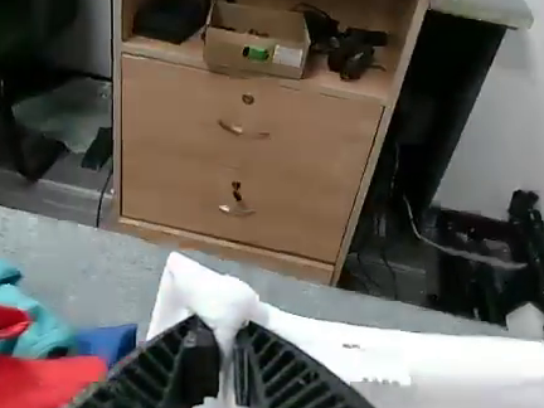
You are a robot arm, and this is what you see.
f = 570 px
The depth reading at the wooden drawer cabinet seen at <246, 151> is 1.2 m.
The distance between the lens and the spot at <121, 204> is 1.3 m.
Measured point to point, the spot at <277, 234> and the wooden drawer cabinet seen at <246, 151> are 0.2 m apart.
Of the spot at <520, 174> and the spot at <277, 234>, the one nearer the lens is the spot at <277, 234>.
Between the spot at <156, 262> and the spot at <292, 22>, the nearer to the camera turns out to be the spot at <156, 262>.
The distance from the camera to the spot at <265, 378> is 0.1 m.
